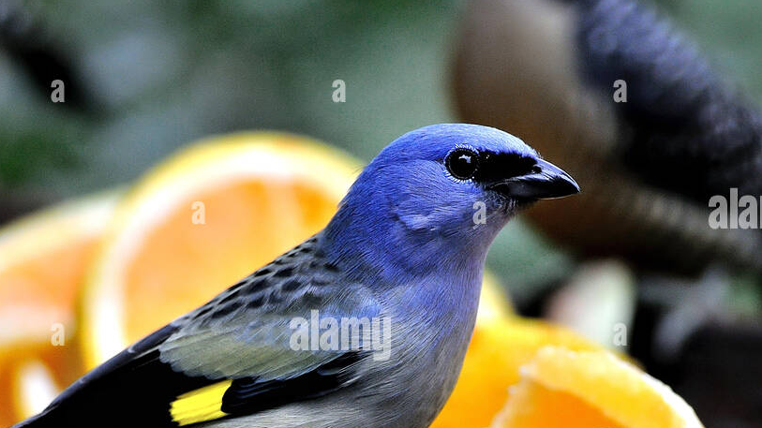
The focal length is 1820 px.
From this vantage point, how far off is the surface at (698, 101)?
57 centimeters
Give me the depth of the halved orange at pixel (206, 229).
38 centimeters
Any idea how far the surface at (512, 184) is from the halved orange at pixel (206, 229)?
12 centimeters
Tell me the distance from the camera to the surface at (512, 184).
28 centimeters
Which is closer to the camera if you compare the surface at (360, 348) and the surface at (623, 134)?
the surface at (360, 348)
Could you work out the distance between the surface at (360, 348) and the surface at (698, 101)?
31 centimeters
